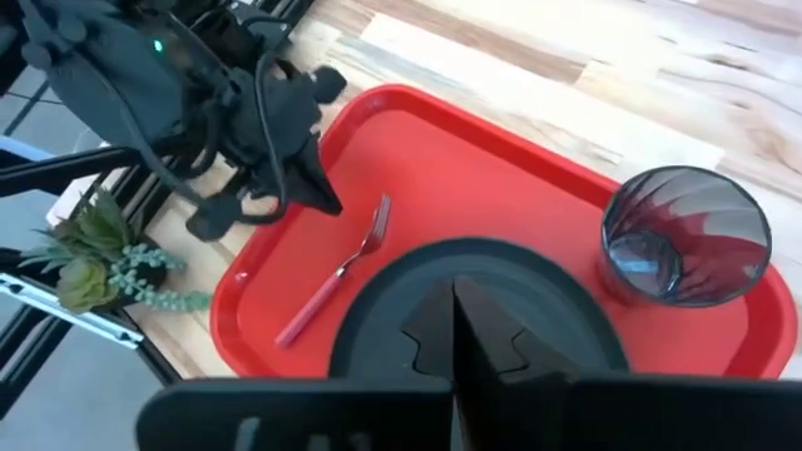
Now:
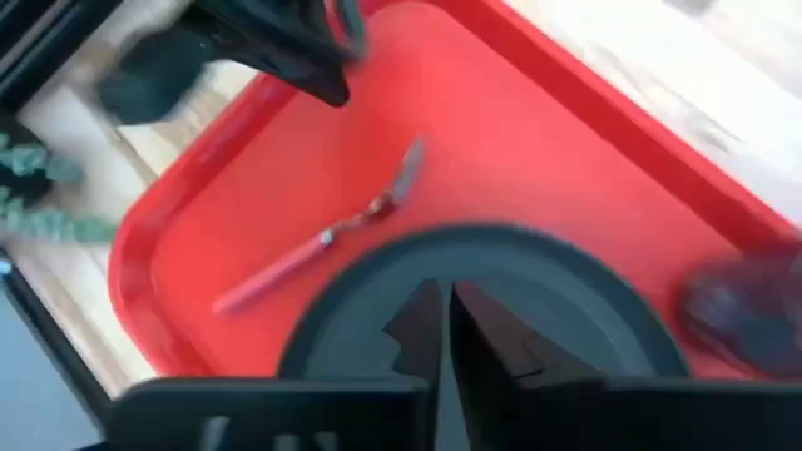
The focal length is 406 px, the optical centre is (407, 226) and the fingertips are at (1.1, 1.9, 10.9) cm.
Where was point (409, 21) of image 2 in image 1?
[380, 128]
